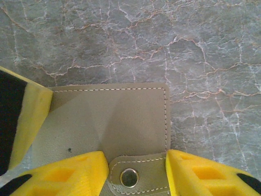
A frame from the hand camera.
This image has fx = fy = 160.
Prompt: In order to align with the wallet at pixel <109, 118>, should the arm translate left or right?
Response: left

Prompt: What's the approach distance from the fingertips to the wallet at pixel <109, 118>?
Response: ~0.9 centimeters

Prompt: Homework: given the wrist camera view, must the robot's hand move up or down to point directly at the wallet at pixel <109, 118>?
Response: up

